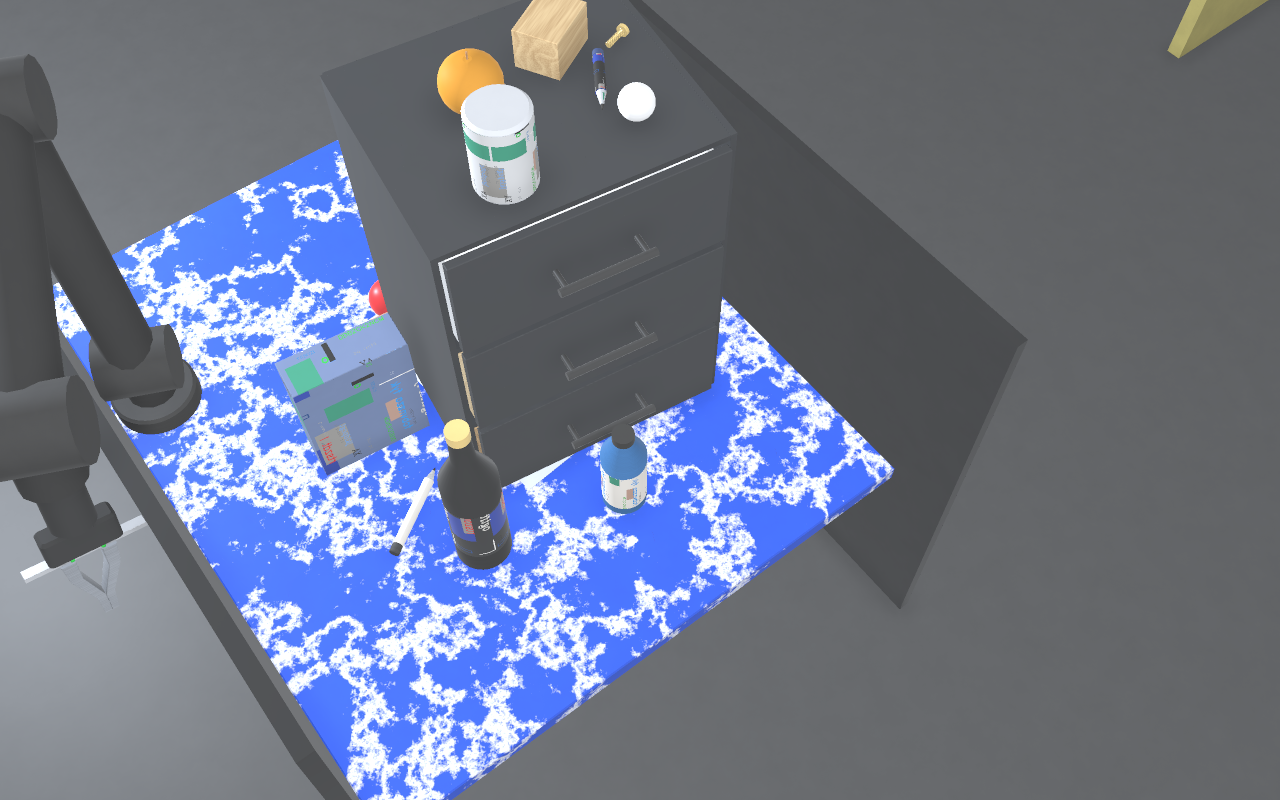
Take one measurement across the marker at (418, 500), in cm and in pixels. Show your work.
Actual size ≈ 13.6 cm
Edge pixels: (393, 554), (434, 468)
Apparent size = √((434 - 393)² + (554 - 468)²) = 95 px
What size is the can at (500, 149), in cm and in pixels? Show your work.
Actual size ≈ 12.4 cm
Edge pixels: (494, 84), (506, 203)
Apparent size = √((506 - 494)² + (203 - 84)²) = 120 px
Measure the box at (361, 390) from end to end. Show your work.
Actual size ≈ 16.1 cm
Edge pixels: (300, 419), (413, 367)
Apparent size = √((413 - 300)² + (419 - 367)²) = 124 px
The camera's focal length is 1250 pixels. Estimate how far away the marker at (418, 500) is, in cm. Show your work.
Depth = focal length × actual size / apparent size = 1250 × 13.6 / 95 = 178.9 cm
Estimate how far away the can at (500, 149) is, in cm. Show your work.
Depth = focal length × actual size / apparent size = 1250 × 12.4 / 120 = 129.2 cm
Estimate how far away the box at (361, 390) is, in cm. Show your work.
Depth = focal length × actual size / apparent size = 1250 × 16.1 / 124 = 162.3 cm
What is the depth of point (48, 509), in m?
1.284
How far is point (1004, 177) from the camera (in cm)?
305.3
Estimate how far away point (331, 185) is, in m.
2.036
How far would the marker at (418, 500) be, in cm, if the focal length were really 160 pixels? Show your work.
Depth = focal length × actual size / apparent size = 160 × 13.6 / 95 = 22.9 cm
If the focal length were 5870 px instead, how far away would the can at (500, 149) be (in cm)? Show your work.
Depth = focal length × actual size / apparent size = 5870 × 12.4 / 120 = 606.6 cm
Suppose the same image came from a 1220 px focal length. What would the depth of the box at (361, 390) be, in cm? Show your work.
Depth = focal length × actual size / apparent size = 1220 × 16.1 / 124 = 158.4 cm
